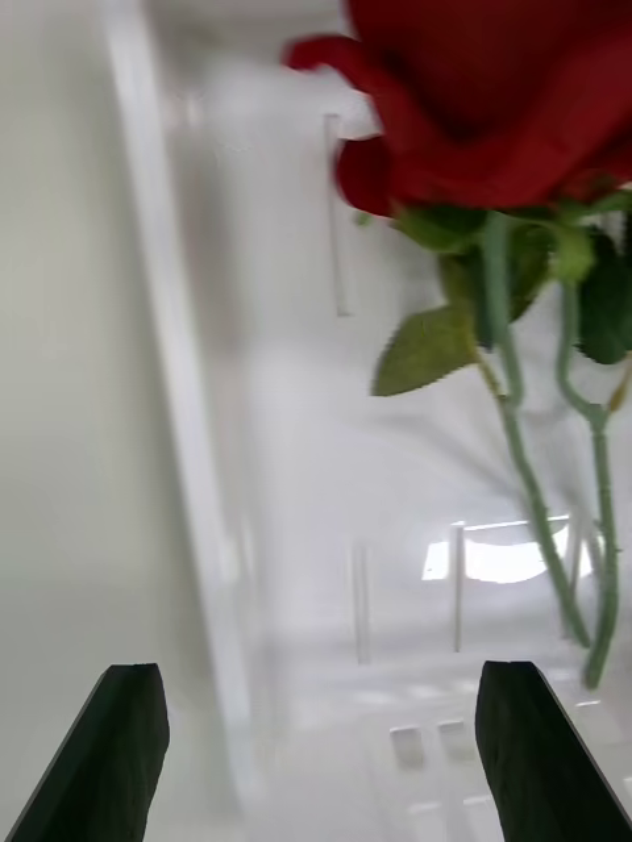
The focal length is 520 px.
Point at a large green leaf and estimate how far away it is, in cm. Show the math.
Location: (421, 349)
Edges: (378, 364), (469, 334)
Size in the image = √((469 - 378)² + (364 - 334)²) = 96 px
Actual size ≈ 4.0 cm
Distance from the camera = focal length × actual size / size in the image = 520 × 4.0 / 96 = 21.7 cm
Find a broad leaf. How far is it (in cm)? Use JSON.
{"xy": [444, 229], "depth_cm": 18.0}
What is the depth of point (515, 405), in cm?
23.7
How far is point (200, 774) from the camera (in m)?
0.29
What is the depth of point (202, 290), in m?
0.21
